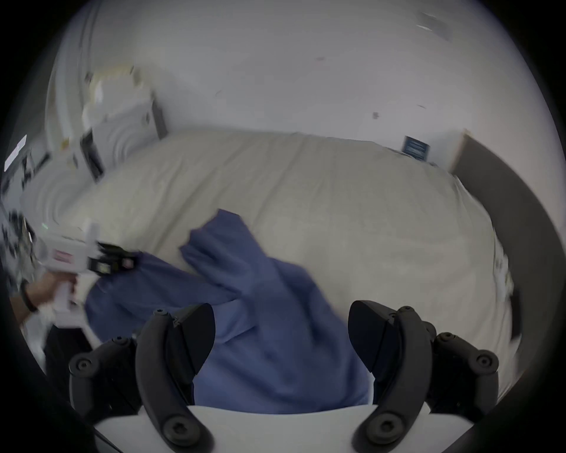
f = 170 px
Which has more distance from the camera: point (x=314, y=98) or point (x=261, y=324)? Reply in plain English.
As for point (x=261, y=324) and point (x=314, y=98), the farther away is point (x=314, y=98).
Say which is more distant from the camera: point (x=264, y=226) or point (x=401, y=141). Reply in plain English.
Of the pair point (x=264, y=226) and point (x=401, y=141), the one farther out is point (x=401, y=141).
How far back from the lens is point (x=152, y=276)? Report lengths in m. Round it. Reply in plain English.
The picture puts point (x=152, y=276) at a depth of 0.24 m.
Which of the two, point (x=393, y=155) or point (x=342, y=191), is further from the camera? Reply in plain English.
Out of point (x=393, y=155) and point (x=342, y=191), the one further from the camera is point (x=393, y=155).
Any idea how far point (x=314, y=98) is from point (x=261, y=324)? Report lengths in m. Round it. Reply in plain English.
Going straight from point (x=314, y=98) to point (x=261, y=324) covers 1.04 m.
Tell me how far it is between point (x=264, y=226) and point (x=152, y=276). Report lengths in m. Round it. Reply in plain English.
From point (x=264, y=226) to point (x=152, y=276) it is 0.25 m.
